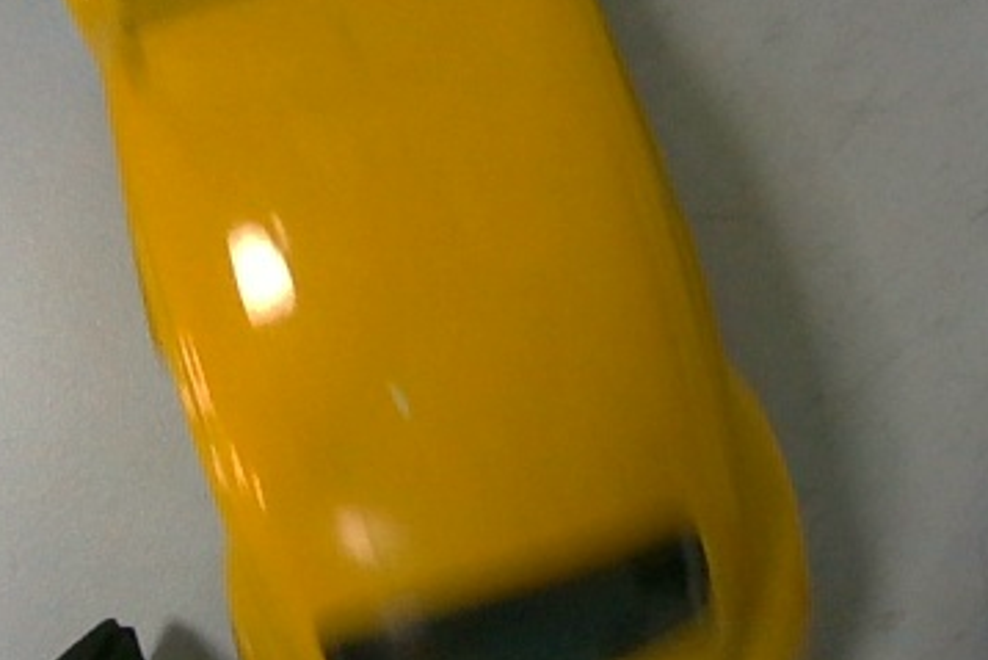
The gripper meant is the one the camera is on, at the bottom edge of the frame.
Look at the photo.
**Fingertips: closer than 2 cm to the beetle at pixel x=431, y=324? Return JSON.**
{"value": false}

